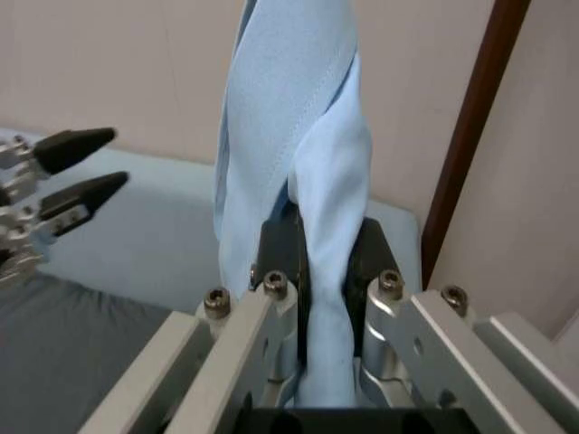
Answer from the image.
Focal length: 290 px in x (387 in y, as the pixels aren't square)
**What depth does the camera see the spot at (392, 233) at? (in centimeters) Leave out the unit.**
72.0

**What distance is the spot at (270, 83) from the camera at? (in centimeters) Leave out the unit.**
13.6

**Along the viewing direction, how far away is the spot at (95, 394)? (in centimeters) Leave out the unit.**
79.4

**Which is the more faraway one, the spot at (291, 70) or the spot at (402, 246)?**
spot at (402, 246)

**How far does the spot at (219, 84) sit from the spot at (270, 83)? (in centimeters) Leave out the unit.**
59.4

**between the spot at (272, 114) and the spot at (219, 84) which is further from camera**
spot at (219, 84)

